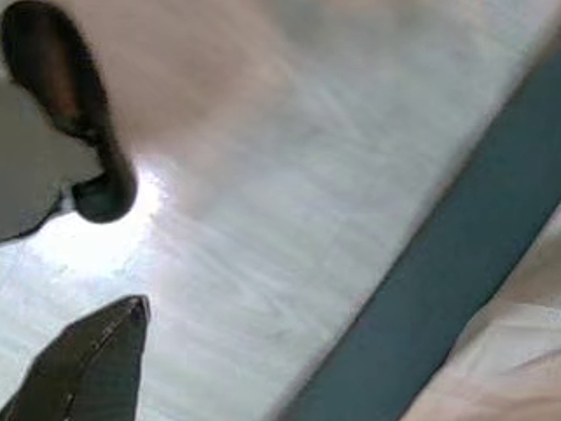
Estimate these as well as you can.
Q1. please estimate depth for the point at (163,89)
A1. roughly 60.9 centimeters

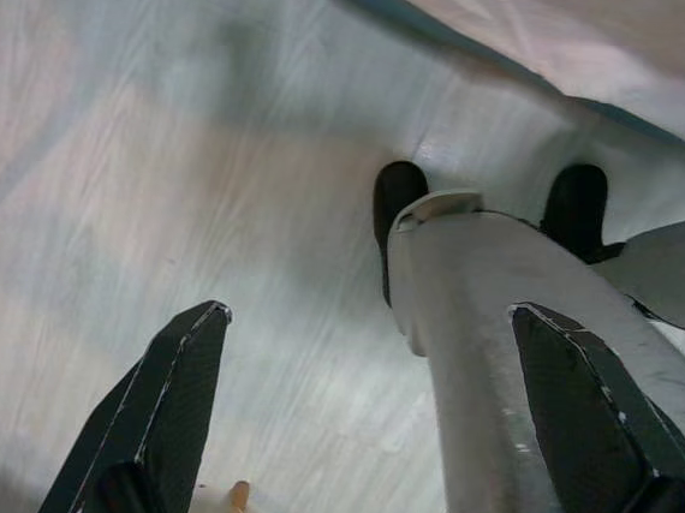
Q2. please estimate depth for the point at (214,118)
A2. roughly 60.1 centimeters

